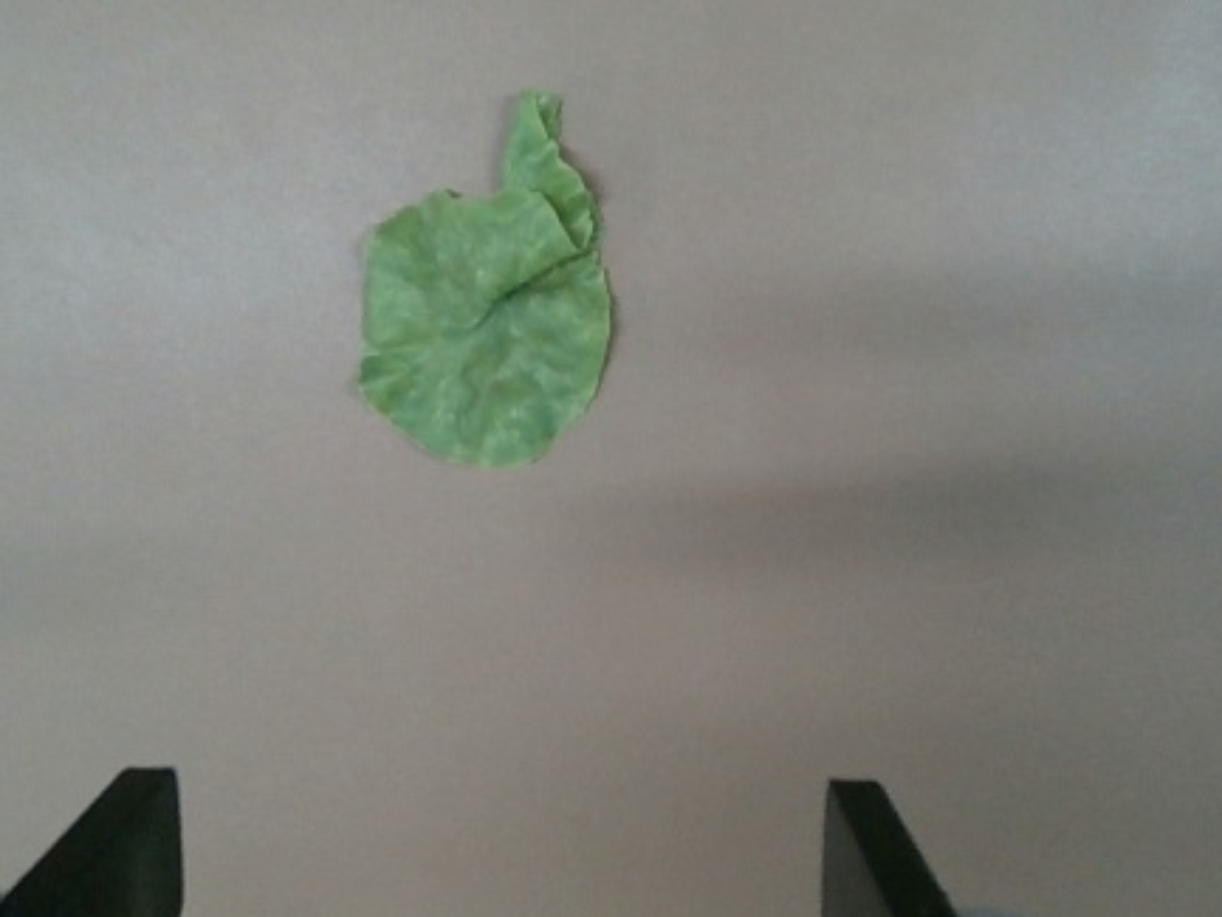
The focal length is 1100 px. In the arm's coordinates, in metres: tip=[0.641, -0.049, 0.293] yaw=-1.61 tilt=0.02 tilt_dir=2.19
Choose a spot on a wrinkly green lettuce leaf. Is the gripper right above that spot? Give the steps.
Wrinkly green lettuce leaf: pixel (486, 292)
Spot straight below the gripper: (561, 494)
Gap right in the image ≈ -0.027 m
Gap up in the image ≈ 0.085 m
Image right, in the arm's axes = (cos(yaw), sin(yaw)) = (cos(-1.61), sin(-1.61)) = (-0.039, -0.999)
Image up, in the arm's axes = (-sin(yaw), cos(yaw)) = (0.999, -0.039)
Move = gap right * image right + gap up * image up = -0.027 * (-0.039, -0.999) + 0.085 * (0.999, -0.039) = (0.086, 0.024) m
New position = tip + move = (0.641, -0.049) + (0.086, 0.024) = (0.727, -0.025) m
Distance to move = sqrt(0.086^2 + 0.024^2) = 0.089 m
Lined up (within 0.02 m)? 0.089 >= 0.02, so no
